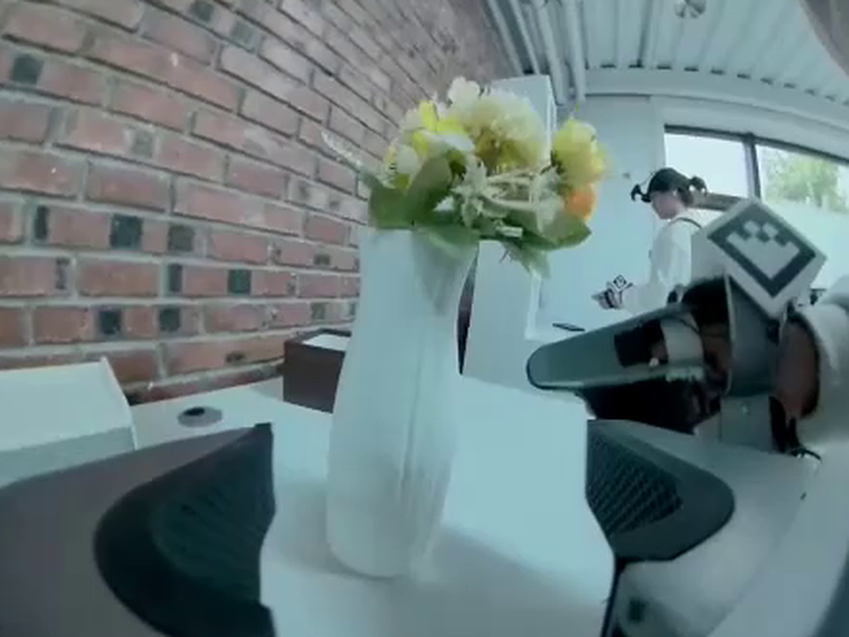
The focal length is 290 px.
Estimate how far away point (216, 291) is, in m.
0.402
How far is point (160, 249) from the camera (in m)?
0.318
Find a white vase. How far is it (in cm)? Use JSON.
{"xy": [393, 418], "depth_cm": 15.0}
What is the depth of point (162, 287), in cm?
32.7
